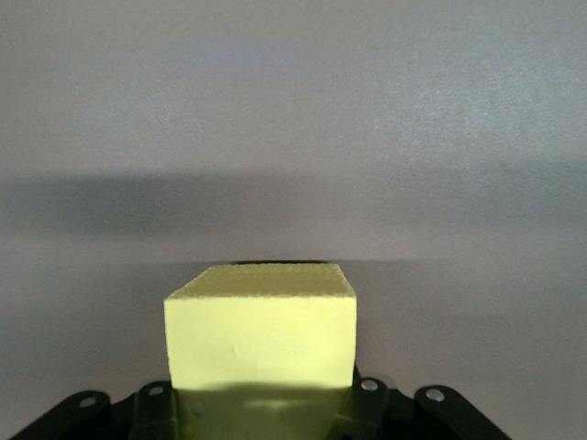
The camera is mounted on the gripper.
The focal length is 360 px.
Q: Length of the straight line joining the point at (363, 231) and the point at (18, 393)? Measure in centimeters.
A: Somewhere around 21.3 cm.
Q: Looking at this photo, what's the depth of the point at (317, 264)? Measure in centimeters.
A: The point at (317, 264) sits about 16.7 cm away.
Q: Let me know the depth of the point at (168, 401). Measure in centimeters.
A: The depth is 10.6 cm.
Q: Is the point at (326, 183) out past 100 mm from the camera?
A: Yep.
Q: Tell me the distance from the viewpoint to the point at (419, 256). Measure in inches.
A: It's 6.8 in away.
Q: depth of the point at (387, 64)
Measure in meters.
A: 0.157 m from the camera.
